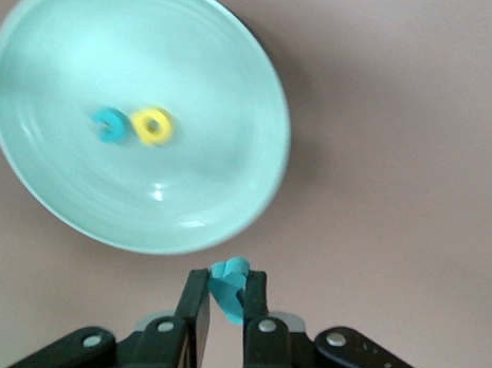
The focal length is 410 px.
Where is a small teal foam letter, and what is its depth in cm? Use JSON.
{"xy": [231, 296], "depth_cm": 14.8}
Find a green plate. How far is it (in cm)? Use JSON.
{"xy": [197, 60], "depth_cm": 26.5}
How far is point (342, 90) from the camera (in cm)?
27.0
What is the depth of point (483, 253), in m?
0.310
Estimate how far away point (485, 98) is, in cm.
26.3
